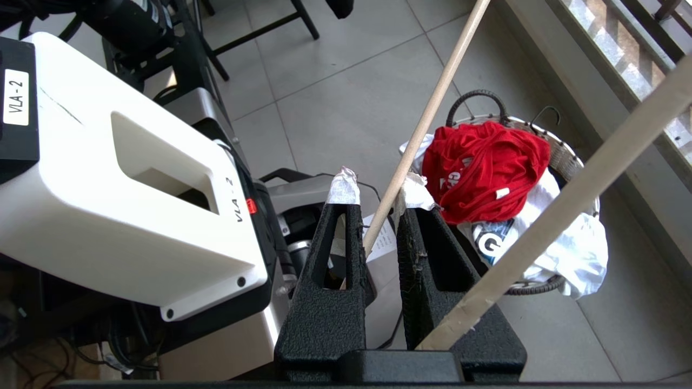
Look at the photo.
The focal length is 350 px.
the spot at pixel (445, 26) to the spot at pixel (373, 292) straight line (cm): 101.4
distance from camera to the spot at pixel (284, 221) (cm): 99.0
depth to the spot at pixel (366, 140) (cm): 125.6
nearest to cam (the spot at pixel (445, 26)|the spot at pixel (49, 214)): spot at pixel (49, 214)
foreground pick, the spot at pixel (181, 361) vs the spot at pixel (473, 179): spot at pixel (181, 361)
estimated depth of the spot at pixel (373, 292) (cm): 83.1
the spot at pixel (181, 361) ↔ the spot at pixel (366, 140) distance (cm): 97.6
